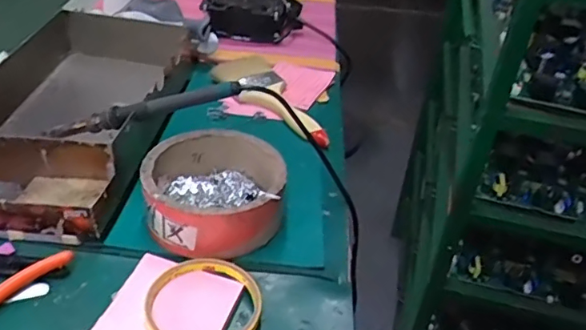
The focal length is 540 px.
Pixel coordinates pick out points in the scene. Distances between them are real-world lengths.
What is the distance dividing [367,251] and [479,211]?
32.24 inches

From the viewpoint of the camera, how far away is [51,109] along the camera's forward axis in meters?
0.592

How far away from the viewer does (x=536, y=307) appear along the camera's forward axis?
750 millimetres

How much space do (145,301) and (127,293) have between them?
0.066 ft

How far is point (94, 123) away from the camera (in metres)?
0.508

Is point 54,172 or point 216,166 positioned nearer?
point 54,172

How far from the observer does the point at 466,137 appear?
772 millimetres

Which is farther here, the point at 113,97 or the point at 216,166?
the point at 113,97

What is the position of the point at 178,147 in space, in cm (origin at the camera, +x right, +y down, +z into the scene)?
(-10.8, -1.6, 51.0)

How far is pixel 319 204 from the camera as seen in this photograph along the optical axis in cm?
52.2

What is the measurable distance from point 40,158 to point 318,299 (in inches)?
10.23

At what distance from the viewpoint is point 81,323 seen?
0.395 m

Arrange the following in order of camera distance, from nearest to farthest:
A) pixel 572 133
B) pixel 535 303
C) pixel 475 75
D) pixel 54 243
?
pixel 54 243
pixel 572 133
pixel 535 303
pixel 475 75

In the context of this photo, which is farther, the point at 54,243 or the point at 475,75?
the point at 475,75

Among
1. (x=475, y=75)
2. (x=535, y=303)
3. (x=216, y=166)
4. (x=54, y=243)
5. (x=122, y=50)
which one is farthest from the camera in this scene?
(x=475, y=75)

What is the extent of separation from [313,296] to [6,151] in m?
0.282

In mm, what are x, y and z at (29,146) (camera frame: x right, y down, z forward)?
(-219, -16, 450)

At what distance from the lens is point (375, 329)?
1430mm

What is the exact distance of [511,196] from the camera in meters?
0.698

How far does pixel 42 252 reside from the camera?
0.436 m

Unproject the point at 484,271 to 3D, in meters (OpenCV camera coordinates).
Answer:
(0.274, 0.153, 0.776)

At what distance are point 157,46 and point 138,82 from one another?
62 millimetres
